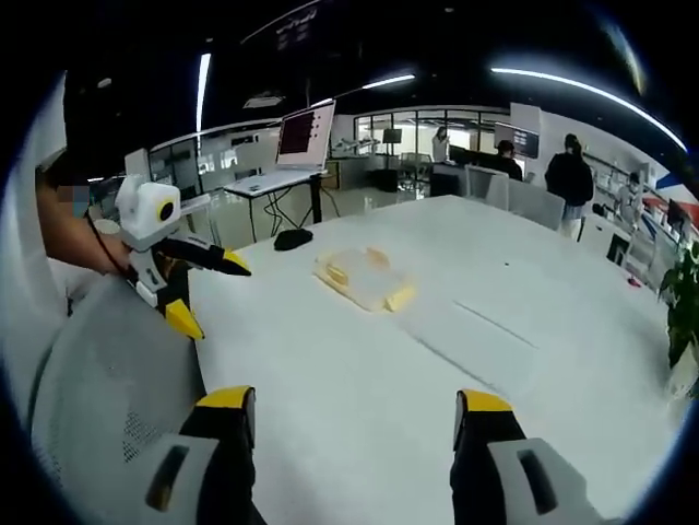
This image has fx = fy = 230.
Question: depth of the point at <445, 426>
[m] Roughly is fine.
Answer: 0.18 metres

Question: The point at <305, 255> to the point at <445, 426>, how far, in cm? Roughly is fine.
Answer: 42 centimetres

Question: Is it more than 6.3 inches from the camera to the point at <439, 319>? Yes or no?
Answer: Yes

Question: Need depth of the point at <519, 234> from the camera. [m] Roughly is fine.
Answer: 0.61 metres

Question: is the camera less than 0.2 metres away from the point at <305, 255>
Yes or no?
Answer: No

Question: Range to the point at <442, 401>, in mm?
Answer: 203 millimetres

